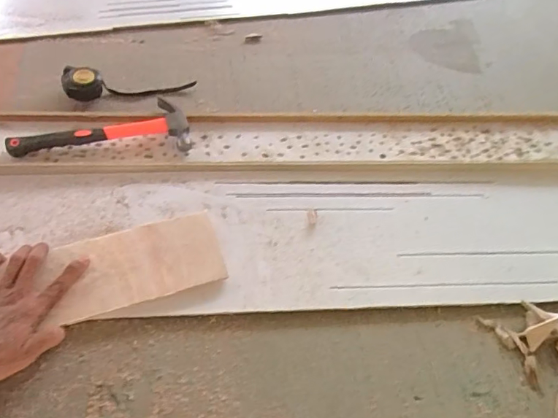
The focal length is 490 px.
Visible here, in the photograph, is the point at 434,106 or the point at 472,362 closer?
the point at 472,362

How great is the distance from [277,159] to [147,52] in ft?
1.117

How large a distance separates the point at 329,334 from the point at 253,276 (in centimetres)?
11.5

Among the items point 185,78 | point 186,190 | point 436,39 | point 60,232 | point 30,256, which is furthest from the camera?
point 436,39

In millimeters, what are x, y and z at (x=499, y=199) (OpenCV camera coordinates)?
(320, -15, 766)

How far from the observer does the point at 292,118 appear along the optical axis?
0.793m

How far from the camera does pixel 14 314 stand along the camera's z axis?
519mm

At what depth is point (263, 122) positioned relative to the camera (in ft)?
2.571

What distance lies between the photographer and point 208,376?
0.563m

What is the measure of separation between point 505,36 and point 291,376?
2.594ft

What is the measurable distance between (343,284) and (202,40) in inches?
21.21

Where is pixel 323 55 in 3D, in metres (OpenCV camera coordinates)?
(0.080, -0.287, 0.918)

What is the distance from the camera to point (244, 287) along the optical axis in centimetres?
62.4

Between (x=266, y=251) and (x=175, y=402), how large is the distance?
0.218 metres

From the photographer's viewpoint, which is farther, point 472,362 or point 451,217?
point 451,217

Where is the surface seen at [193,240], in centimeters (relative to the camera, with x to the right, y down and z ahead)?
(-11.1, 4.0, 62.7)

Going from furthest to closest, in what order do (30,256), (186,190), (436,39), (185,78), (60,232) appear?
(436,39)
(185,78)
(186,190)
(60,232)
(30,256)

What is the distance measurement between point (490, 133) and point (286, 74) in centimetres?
34.8

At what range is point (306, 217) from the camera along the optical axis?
2.276 feet

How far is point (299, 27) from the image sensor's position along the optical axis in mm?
978

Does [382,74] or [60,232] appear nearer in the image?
[60,232]

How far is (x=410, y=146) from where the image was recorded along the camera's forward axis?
799 mm

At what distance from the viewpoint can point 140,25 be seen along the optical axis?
0.918 metres
